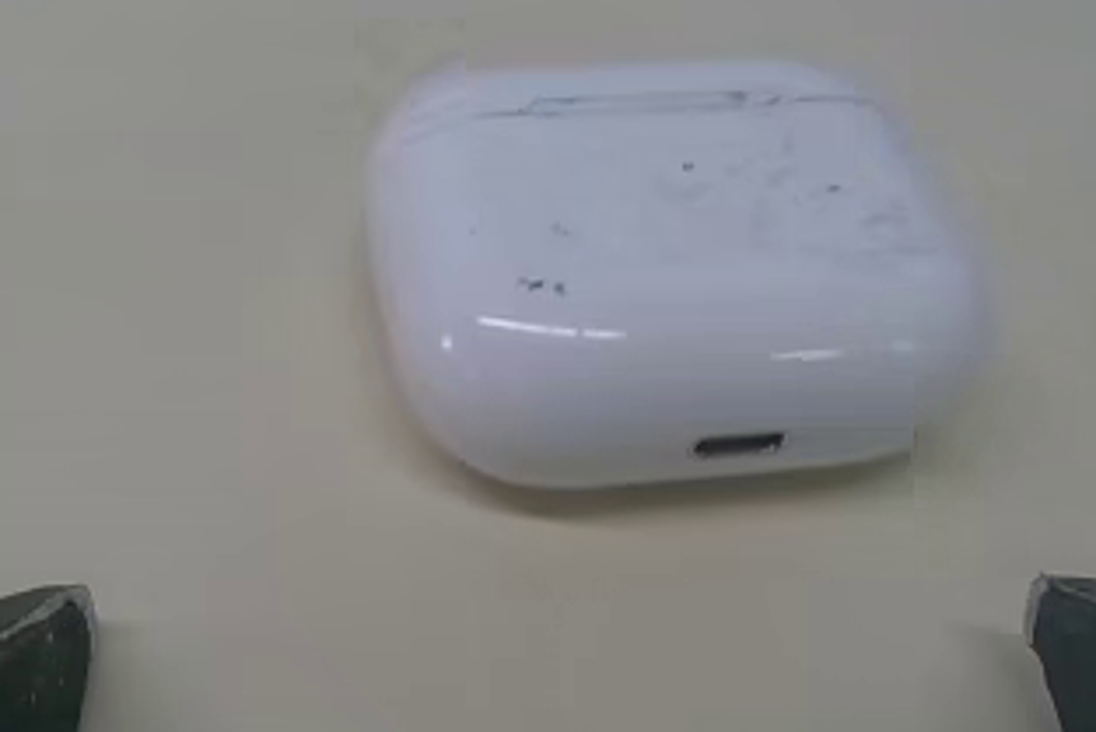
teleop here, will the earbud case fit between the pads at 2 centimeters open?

Nope

